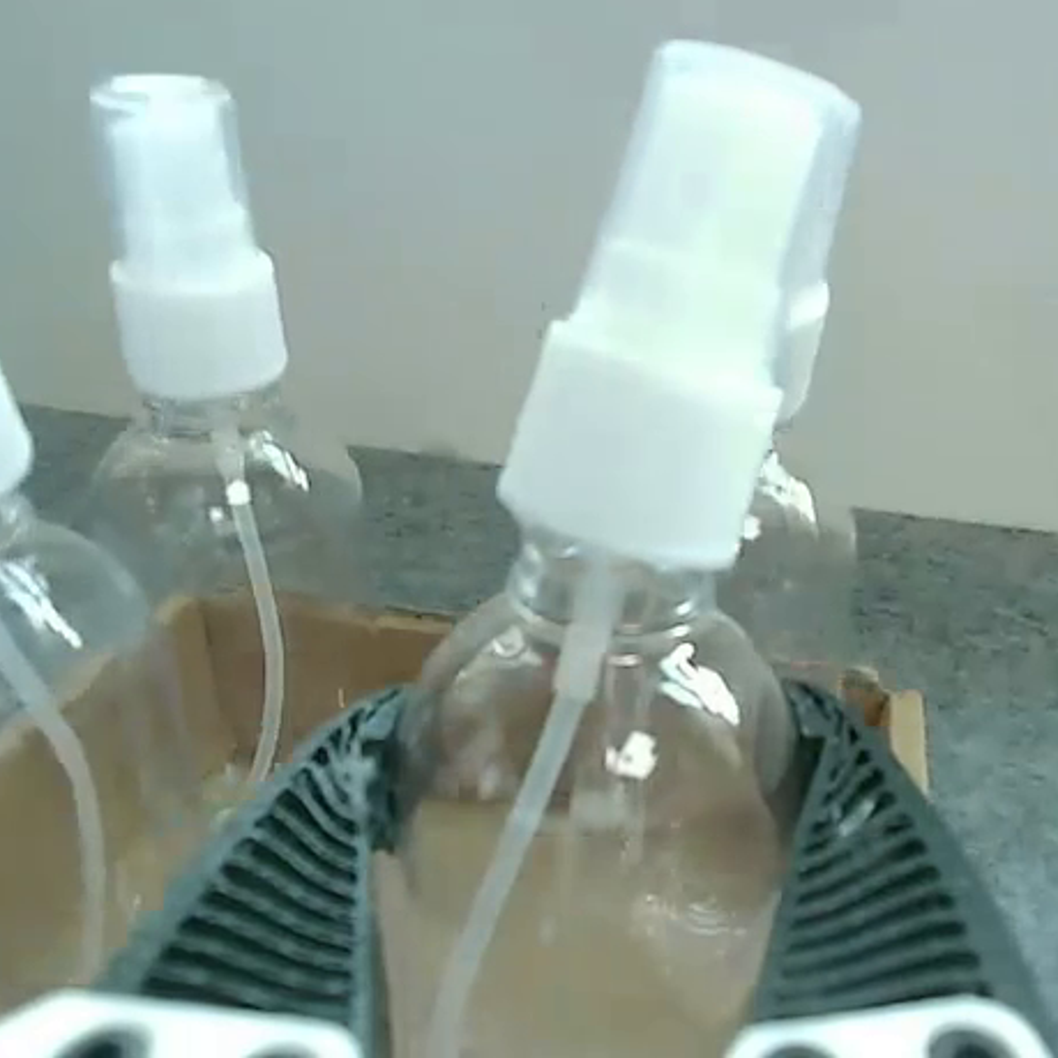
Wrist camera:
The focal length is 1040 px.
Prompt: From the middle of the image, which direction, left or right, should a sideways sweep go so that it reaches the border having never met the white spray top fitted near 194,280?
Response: Right.

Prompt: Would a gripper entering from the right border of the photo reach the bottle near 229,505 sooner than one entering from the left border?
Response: No.

